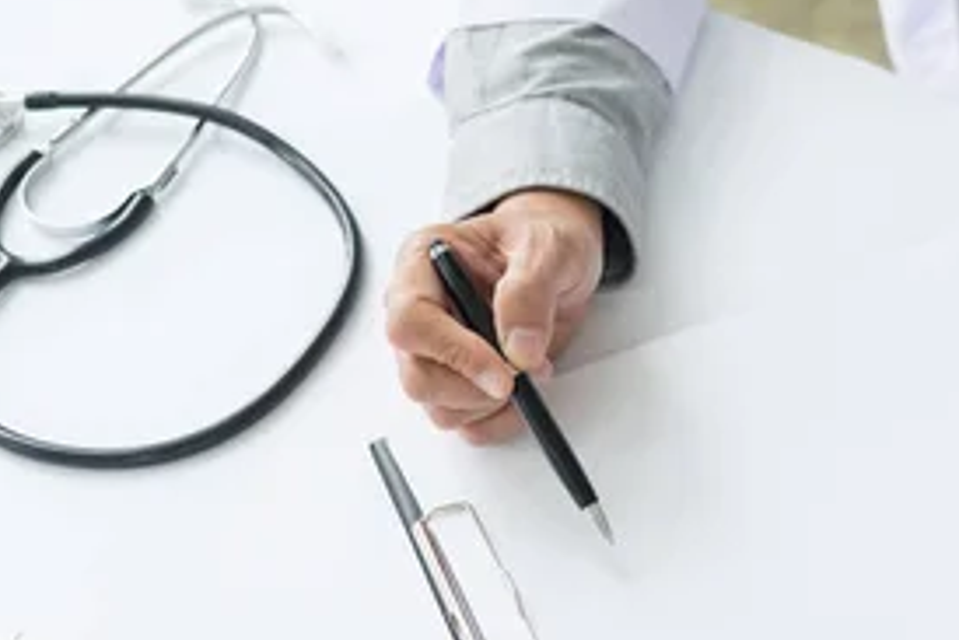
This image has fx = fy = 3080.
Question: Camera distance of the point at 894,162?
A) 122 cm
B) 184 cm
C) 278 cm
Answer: A

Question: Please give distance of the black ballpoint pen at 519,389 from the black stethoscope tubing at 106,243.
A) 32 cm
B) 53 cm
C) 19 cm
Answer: C

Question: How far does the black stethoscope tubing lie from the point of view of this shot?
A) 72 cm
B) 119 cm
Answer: B

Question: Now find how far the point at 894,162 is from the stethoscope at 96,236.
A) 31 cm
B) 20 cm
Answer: A

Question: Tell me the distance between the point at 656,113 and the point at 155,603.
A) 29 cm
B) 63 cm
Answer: A

